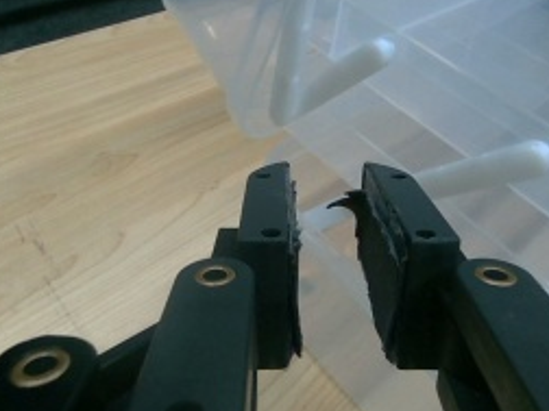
[request] If I'm looking through this camera, how far away is the spot at (284,205) (mm)? Reply in plain English.
[reply] The camera sees the spot at (284,205) at a depth of 96mm.
[request] What's the camera's distance to the spot at (286,377) (mm)? Reply in plain English.
[reply] Measured from the camera, the spot at (286,377) is 266mm away.
[request] In this image, is the spot at (144,327) over 200mm away from the camera? (yes/no)
[reply] Yes
[request] what depth is the spot at (29,109) at
(in mm) Reply in plain English.
[reply] The photo places the spot at (29,109) at a depth of 393mm.
[request] How far from the camera would you say the spot at (64,277) is (mm)? Reply in plain English.
[reply] The distance from the camera to the spot at (64,277) is 296mm.
[request] Report the point-to-point distance between the spot at (284,205) and the spot at (64,277). (in mm) Reply in plain English.
[reply] distance from the spot at (284,205) to the spot at (64,277) is roughly 244mm
[request] Is the camera closer to the spot at (155,375) than to the spot at (14,42)? (yes/no)
[reply] Yes
[request] Measure the straight-line distance from the spot at (14,42) to the spot at (144,327). (in mm) Reply in plain English.
[reply] The straight-line distance between the spot at (14,42) and the spot at (144,327) is 1596mm.
